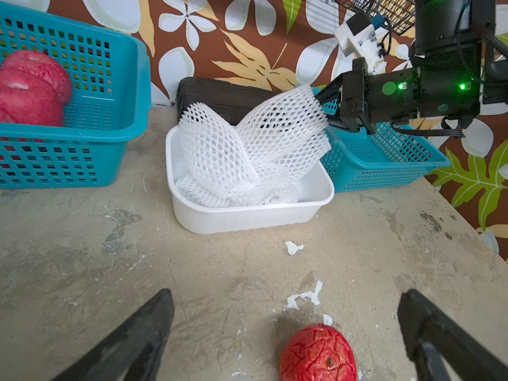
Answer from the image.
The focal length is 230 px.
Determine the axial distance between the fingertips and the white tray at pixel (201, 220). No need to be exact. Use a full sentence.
The axial distance from the jaws to the white tray at pixel (201, 220) is 15cm.
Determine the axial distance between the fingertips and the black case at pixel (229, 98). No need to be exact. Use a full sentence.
The axial distance from the jaws to the black case at pixel (229, 98) is 39cm.
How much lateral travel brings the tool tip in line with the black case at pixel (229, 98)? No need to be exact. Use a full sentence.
Taken left-right from the claw, the black case at pixel (229, 98) is located 11cm to the left.
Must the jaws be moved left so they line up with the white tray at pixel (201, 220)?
yes
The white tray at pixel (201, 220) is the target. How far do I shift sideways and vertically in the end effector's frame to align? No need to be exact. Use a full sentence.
The in-plane displacement from the gripper axis to the white tray at pixel (201, 220) amounts to 10cm to the left and 8cm down.
